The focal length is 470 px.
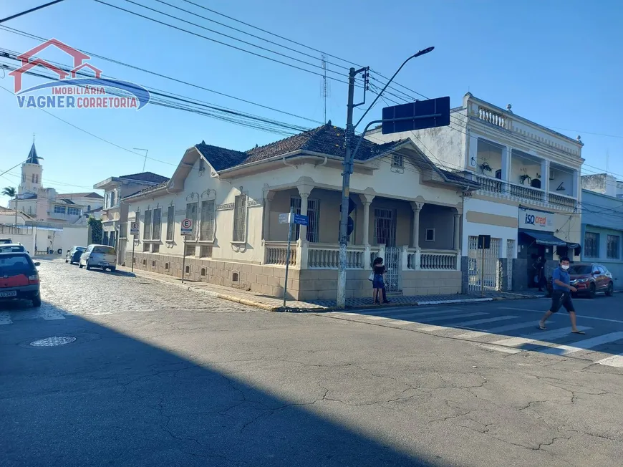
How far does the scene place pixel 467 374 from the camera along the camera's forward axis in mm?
7023

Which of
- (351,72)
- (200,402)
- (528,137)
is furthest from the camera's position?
(528,137)

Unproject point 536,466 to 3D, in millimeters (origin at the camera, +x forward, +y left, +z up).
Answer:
(4023, -1942, -2010)

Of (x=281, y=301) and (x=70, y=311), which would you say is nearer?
(x=70, y=311)

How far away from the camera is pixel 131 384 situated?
6.04m

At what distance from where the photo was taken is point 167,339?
904 cm

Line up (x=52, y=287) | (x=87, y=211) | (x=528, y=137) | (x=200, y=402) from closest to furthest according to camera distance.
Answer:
(x=200, y=402)
(x=52, y=287)
(x=528, y=137)
(x=87, y=211)

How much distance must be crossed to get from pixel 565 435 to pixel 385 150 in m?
14.7

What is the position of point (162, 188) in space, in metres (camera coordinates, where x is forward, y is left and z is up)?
(27.30, 8.74, 2.62)

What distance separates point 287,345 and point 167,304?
7.17 meters

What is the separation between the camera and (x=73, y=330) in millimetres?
9703

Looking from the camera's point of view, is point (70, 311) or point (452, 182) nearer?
point (70, 311)

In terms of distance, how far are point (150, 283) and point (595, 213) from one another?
94.2 ft

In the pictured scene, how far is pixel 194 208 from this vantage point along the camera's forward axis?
2497 centimetres

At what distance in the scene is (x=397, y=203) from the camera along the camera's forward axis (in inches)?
880

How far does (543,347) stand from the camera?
30.8 feet

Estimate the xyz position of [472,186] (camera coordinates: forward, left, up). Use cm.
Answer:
(2142, -741, 215)

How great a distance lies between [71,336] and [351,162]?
9.48 meters

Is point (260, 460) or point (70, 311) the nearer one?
point (260, 460)

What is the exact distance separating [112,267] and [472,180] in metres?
22.0

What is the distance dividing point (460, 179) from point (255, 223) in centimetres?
960

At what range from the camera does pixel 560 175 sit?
3084 cm

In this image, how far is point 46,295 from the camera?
15.6 meters
